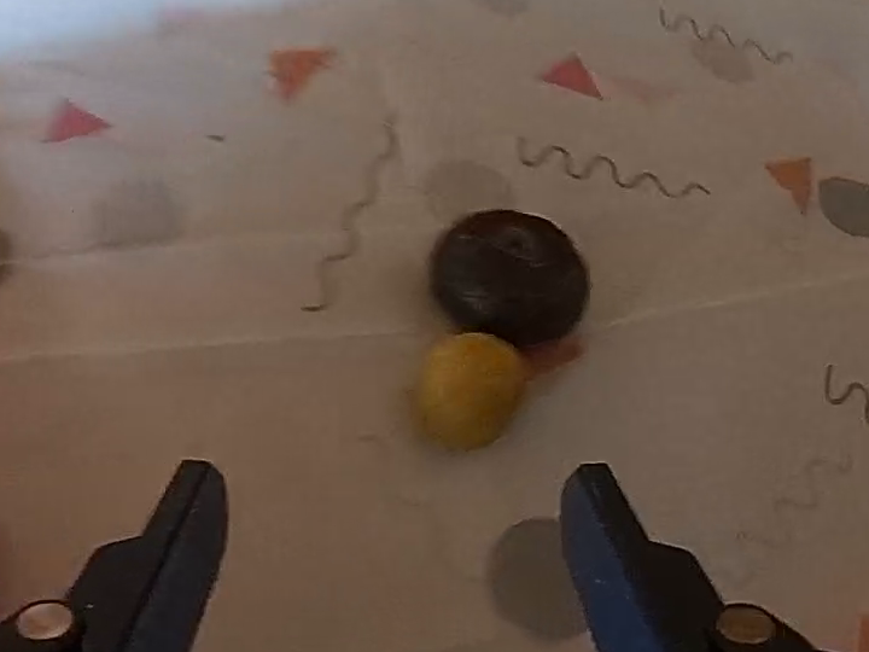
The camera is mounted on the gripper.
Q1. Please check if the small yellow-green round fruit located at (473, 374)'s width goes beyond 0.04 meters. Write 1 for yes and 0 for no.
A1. 0

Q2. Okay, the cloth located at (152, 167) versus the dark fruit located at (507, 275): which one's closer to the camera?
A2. The dark fruit.

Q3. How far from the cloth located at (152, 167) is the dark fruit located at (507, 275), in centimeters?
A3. 12 centimeters.

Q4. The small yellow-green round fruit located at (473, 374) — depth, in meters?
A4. 0.17 meters.

